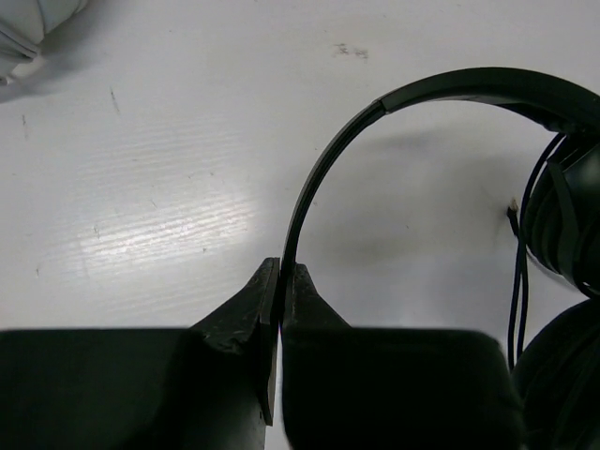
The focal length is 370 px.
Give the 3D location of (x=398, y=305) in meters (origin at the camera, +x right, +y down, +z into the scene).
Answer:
(0.076, 0.059, 0.281)

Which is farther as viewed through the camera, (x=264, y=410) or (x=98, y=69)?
(x=98, y=69)

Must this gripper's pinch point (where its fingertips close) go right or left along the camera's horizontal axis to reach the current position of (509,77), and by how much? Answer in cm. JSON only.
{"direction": "right", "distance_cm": 7.0}

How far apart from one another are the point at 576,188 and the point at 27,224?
1.045 ft

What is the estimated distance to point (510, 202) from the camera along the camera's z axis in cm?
28.3

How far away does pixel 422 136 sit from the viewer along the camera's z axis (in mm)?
276

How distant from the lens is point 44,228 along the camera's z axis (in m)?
0.260

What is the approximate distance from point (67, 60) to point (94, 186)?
89 millimetres

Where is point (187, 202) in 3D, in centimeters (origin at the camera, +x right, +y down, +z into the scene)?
(-8.1, -1.9, 26.7)

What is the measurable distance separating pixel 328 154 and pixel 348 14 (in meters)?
0.200

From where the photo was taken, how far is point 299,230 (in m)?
0.129

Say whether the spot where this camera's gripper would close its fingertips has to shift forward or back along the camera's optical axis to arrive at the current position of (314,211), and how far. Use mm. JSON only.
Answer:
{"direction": "forward", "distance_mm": 124}

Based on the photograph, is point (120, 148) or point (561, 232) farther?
point (120, 148)

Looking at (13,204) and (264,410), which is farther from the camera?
(13,204)

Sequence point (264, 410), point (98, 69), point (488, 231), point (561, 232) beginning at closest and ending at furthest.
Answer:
point (264, 410)
point (561, 232)
point (98, 69)
point (488, 231)

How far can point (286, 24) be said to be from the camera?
0.265m

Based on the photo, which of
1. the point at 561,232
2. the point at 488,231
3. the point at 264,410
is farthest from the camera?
the point at 488,231

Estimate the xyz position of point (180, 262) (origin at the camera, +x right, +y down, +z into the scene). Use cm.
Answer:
(-8.7, 2.5, 26.9)

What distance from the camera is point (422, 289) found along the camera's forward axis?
0.282 metres

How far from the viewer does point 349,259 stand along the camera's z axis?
277 mm

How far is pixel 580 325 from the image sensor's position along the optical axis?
141 mm

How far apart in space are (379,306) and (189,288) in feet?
0.467

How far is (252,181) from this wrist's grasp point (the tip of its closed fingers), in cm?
13.3

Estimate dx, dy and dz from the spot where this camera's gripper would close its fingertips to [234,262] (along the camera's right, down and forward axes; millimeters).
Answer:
(-42, 8, 122)

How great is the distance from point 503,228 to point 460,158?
0.210 ft

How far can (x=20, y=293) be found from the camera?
26.1 cm

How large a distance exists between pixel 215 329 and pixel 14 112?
273mm
